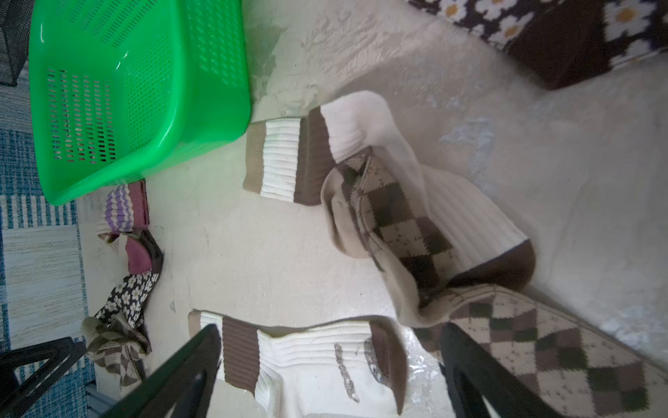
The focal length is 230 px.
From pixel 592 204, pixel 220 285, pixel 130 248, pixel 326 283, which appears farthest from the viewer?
pixel 130 248

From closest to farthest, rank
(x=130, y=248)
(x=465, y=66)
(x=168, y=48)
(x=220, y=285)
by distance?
(x=465, y=66)
(x=220, y=285)
(x=168, y=48)
(x=130, y=248)

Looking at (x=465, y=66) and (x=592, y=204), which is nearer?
(x=592, y=204)

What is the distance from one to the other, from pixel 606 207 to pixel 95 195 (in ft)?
2.470

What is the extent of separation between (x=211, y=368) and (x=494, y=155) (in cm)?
19.2

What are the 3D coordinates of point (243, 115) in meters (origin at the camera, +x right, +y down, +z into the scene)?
(-0.092, -0.090, 0.250)

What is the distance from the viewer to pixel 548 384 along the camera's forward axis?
144 millimetres

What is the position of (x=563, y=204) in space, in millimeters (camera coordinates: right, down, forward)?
(141, -1, 142)

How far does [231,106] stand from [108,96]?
13.62 inches

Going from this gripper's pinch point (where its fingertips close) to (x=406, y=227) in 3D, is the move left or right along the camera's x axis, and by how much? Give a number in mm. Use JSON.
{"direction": "right", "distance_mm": 50}

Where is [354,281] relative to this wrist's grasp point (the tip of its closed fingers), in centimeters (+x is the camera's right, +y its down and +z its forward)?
(2.1, 1.1, 11.5)

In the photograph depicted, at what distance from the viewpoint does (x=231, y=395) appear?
299 mm

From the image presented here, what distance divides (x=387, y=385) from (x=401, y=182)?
160 millimetres

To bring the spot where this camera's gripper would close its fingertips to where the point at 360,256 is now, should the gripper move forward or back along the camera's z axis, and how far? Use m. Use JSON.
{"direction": "forward", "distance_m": 0.107}

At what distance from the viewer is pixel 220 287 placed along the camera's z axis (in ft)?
0.988

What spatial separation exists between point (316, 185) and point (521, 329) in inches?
6.66

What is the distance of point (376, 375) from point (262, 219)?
0.581 feet

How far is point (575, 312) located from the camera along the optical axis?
0.460 ft

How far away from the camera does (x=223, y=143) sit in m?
0.271

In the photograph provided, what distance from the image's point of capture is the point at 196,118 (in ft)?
0.655

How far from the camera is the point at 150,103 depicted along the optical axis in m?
0.362

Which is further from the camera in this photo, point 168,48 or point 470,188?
point 168,48

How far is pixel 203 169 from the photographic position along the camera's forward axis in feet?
1.016

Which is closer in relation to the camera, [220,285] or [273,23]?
[273,23]

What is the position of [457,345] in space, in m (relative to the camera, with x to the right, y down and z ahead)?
(0.046, 0.046, 0.084)

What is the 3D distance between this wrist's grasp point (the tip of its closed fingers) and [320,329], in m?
0.144

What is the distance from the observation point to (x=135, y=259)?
37.1 centimetres
